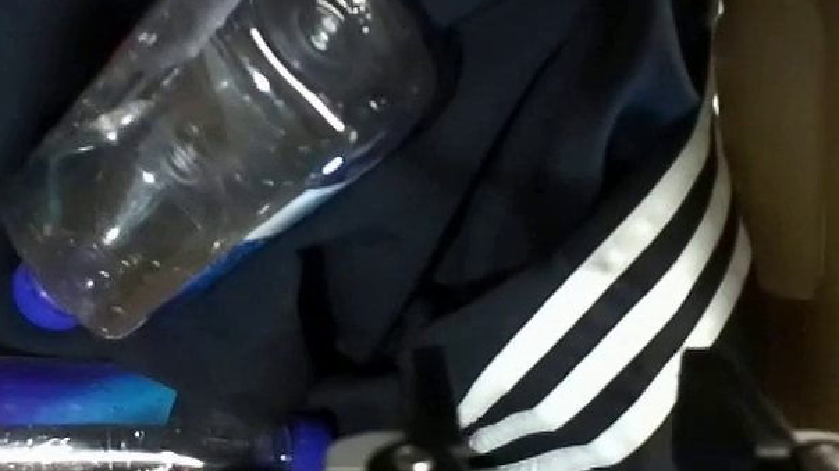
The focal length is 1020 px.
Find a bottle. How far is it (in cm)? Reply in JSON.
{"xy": [262, 88], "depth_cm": 26.5}
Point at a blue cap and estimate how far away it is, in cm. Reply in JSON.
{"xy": [305, 435], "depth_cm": 37.2}
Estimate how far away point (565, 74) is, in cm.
27.1
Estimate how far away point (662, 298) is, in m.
0.291
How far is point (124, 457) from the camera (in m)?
0.374
